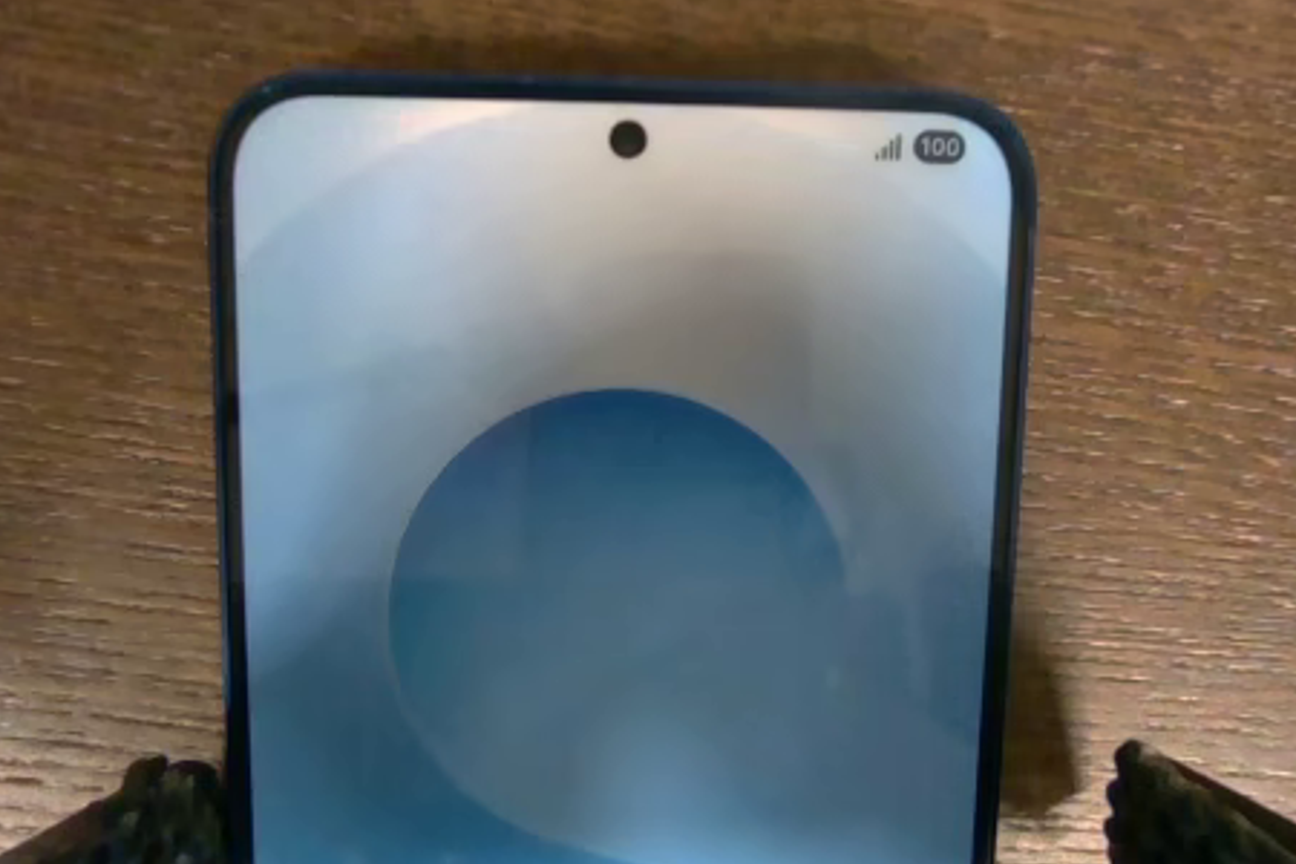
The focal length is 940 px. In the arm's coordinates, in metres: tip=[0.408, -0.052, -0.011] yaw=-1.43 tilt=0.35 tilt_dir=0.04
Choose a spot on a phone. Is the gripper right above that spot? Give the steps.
Phone: at (623, 309)
Going straight down, the gripper lands at: (668, 802)
Offset right in the image ~ -0.005 m
Offset up in the image ~ 0.050 m
Image right, in the arm's axes = (cos(yaw), sin(yaw)) = (cos(-1.43), sin(-1.43)) = (0.140, -0.990)
Image up, in the arm's axes = (-sin(yaw), cos(yaw)) = (0.990, 0.140)
Move = offset right * image right + offset up * image up = -0.005 * (0.140, -0.990) + 0.050 * (0.990, 0.140) = (0.049, 0.012) m
Target = tip + move = (0.408, -0.052) + (0.049, 0.012) = (0.457, -0.040) m
Distance to move = sqrt(0.049**2 + 0.012**2) = 0.050 m
Lined up (within 0.02 m)? 0.050 >= 0.02, so no
